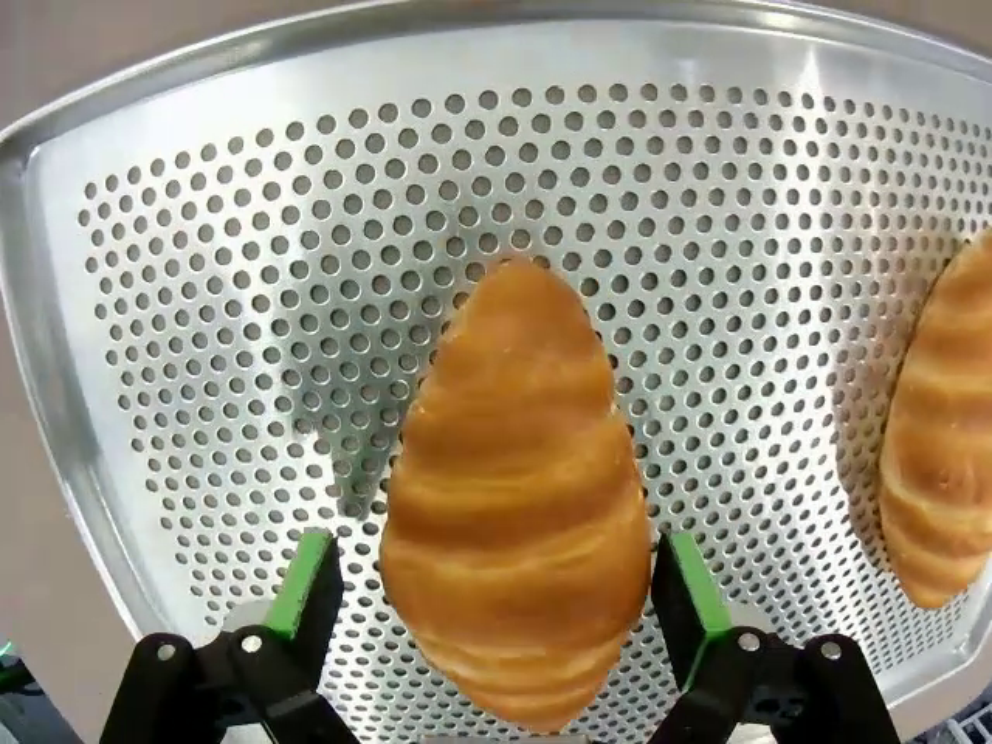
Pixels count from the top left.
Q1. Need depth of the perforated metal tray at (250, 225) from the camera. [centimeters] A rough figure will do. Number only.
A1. 13

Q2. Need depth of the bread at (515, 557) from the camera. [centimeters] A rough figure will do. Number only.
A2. 12

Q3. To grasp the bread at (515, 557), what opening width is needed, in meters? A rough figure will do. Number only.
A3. 0.06

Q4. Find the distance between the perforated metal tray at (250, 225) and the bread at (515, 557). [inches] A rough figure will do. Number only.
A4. 4

